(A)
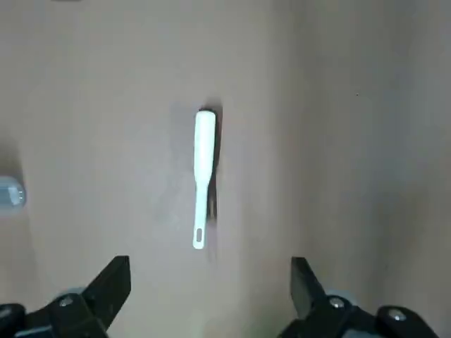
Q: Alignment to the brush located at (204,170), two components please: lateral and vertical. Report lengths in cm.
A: 4.6 to the left, 0.4 up
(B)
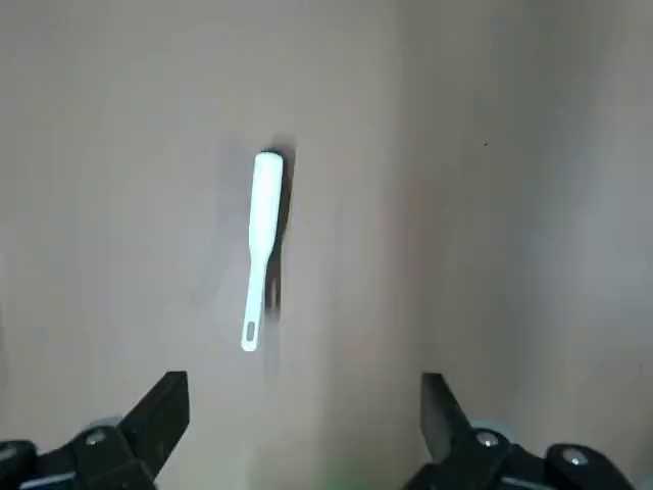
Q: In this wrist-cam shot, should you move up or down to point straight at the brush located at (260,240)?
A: up
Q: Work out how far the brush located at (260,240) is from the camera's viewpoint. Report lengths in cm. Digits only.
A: 56.7
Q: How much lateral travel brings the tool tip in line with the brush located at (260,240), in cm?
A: 9.5 to the left
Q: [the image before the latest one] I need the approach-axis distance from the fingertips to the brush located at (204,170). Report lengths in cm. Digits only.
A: 41.3
